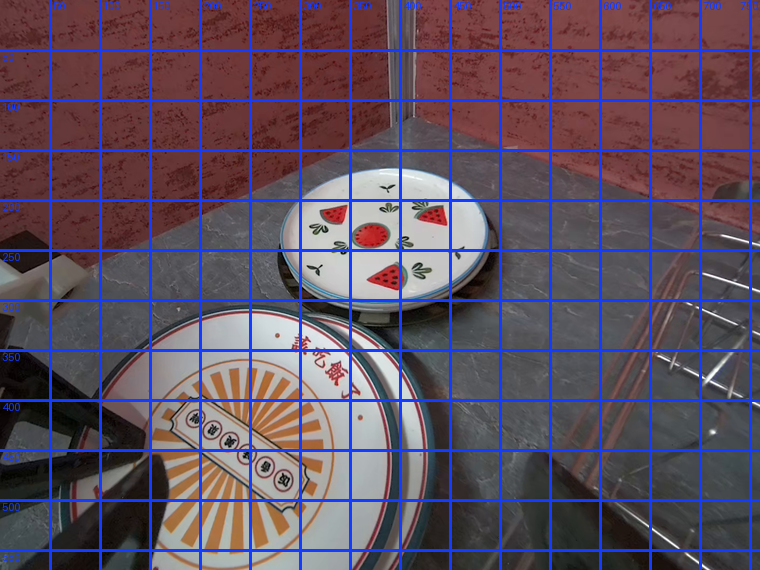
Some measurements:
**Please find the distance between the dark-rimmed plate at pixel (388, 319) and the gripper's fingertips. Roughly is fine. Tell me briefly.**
Around 212 mm to the dark-rimmed plate at pixel (388, 319).

